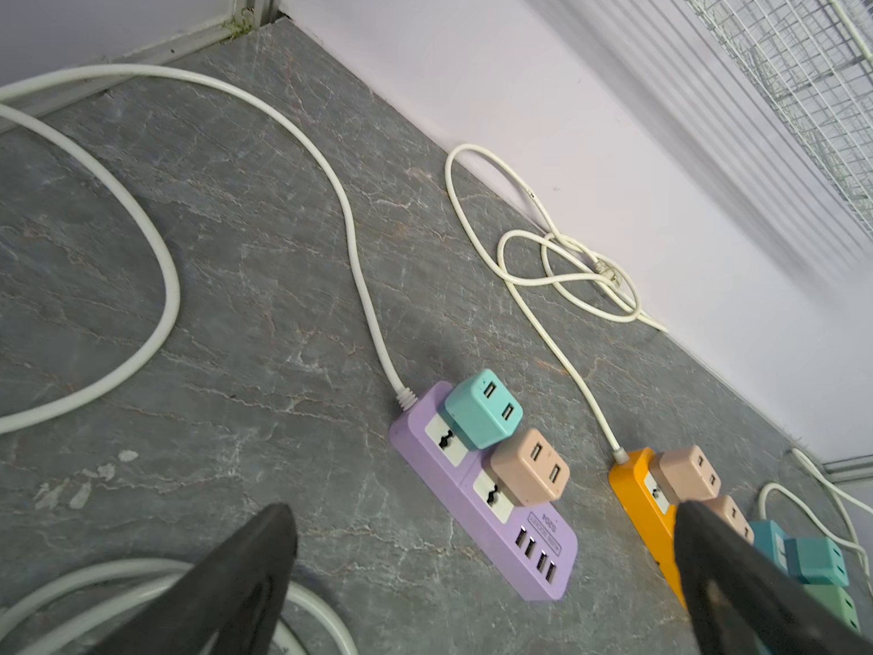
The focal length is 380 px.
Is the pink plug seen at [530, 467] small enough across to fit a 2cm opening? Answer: No
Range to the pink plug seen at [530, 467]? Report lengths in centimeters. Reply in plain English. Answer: Looks like 24.5cm.
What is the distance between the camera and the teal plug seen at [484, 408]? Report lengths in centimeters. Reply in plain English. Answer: I'd estimate 24.6cm.
